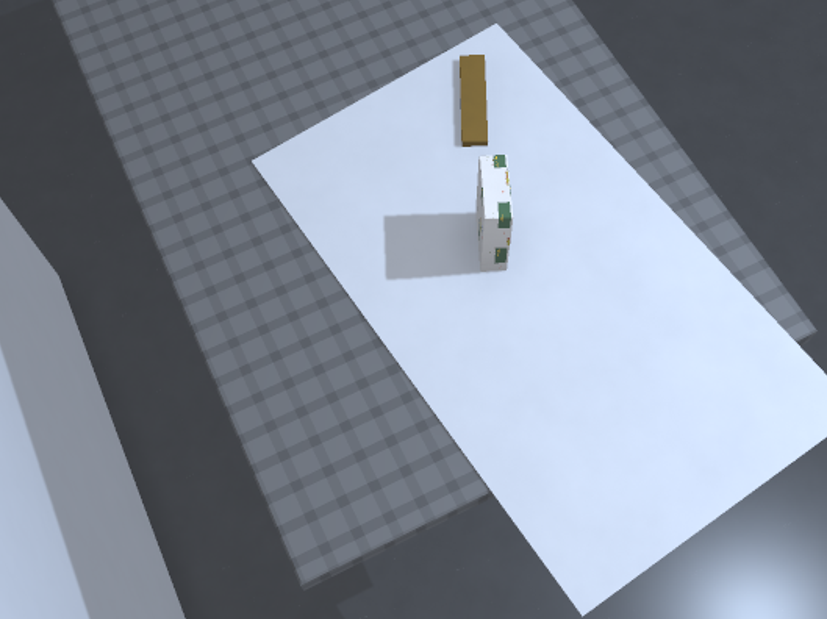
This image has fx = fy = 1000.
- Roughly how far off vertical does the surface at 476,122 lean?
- Approx. 90 degrees.
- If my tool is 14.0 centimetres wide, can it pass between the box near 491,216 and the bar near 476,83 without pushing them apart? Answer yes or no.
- No.
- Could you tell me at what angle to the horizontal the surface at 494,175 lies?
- Approx. 0 degrees.
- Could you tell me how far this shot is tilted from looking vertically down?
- Approx. 25 degrees.
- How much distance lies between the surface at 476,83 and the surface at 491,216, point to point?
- Approx. 22.9 centimetres.
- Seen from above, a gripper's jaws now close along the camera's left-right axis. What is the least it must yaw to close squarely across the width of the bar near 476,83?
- Approx. 3 degrees.
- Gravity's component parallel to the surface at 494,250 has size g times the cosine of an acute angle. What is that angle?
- Approx. 0 degrees.
